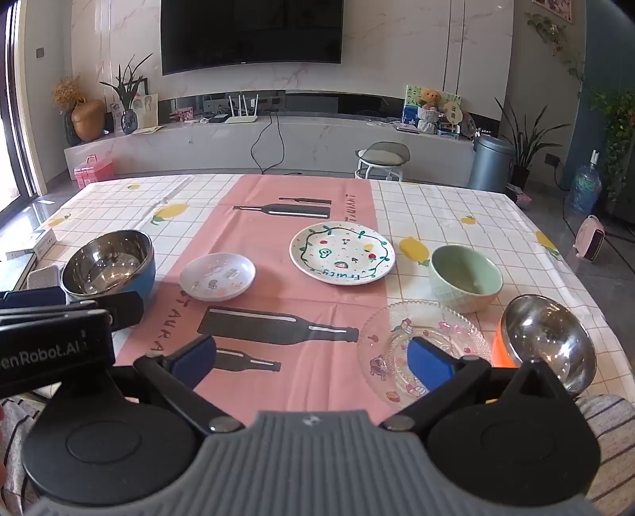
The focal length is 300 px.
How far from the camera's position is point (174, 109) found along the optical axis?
1.833m

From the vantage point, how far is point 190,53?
1.480m

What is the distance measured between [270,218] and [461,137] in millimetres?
1737

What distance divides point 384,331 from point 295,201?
33.5cm

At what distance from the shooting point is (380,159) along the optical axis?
1439 mm

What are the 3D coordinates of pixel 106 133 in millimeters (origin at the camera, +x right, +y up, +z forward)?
(-1729, 1117, 1861)

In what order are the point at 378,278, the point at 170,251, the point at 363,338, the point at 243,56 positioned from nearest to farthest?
the point at 363,338
the point at 378,278
the point at 170,251
the point at 243,56

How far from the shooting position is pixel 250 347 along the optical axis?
29.8cm

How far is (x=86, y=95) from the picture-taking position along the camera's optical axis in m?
1.648

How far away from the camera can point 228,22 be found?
1.351m

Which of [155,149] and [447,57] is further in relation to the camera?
[155,149]

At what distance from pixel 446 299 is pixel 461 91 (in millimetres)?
1964

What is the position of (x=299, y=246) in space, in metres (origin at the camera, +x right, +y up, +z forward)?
(-0.020, 0.030, 0.428)

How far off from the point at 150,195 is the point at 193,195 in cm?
11.9

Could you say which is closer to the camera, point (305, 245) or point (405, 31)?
point (305, 245)

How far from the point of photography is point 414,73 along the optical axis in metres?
1.564

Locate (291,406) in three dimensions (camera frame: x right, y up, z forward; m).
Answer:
(-0.019, -0.126, 0.249)

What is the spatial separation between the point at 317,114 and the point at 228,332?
6.134 ft

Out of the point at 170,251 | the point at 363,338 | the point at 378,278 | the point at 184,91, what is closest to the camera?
the point at 363,338

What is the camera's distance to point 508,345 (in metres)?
0.216

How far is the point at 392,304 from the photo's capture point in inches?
14.03

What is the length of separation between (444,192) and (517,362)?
0.536 meters

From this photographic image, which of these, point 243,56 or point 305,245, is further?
point 243,56
